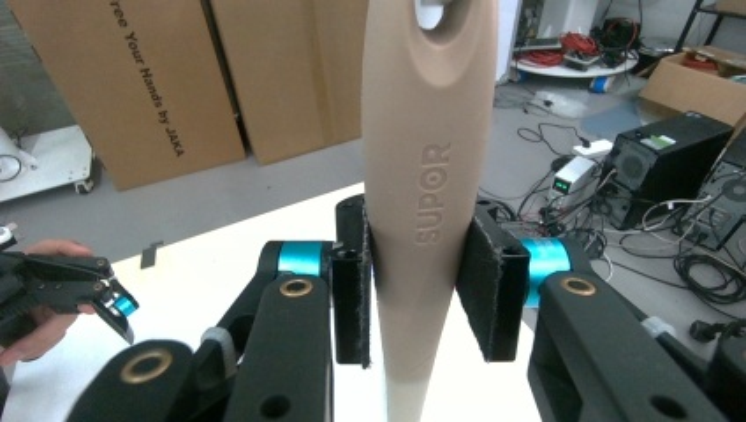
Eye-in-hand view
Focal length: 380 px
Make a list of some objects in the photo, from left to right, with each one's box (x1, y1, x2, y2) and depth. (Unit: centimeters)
white wheeled cart: [0, 125, 93, 202]; 198.0 cm
brown cardboard box: [7, 0, 245, 190]; 162.1 cm
brown cardboard box: [211, 0, 368, 164]; 177.5 cm
black cable: [517, 123, 589, 156]; 209.9 cm
red cable: [519, 51, 563, 67]; 254.6 cm
red cable: [560, 33, 598, 56]; 240.0 cm
black cable: [561, 229, 607, 260]; 142.9 cm
white power adapter: [574, 139, 614, 158]; 184.7 cm
brown cardboard box: [640, 53, 746, 130]; 200.8 cm

